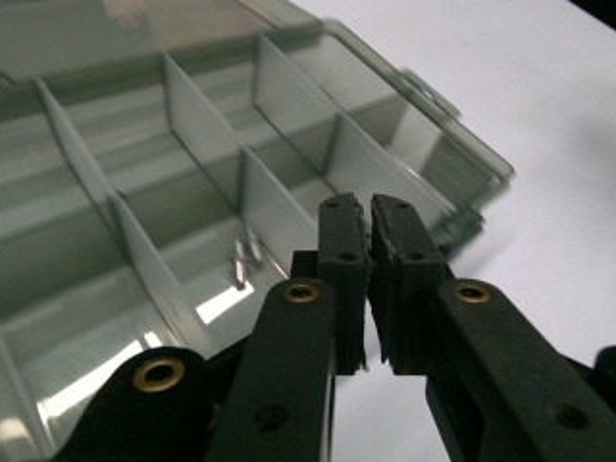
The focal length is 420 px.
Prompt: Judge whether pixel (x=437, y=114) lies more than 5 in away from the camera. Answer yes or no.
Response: yes

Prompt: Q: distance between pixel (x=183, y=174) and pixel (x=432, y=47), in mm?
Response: Approximately 250 mm.

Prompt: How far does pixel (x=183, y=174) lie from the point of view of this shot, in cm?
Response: 14.6 cm or so.

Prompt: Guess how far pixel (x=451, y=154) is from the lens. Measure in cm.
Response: 19.9 cm.

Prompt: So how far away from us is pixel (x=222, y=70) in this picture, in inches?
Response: It's about 8.1 in away.

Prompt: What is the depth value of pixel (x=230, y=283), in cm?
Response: Approximately 16.9 cm.

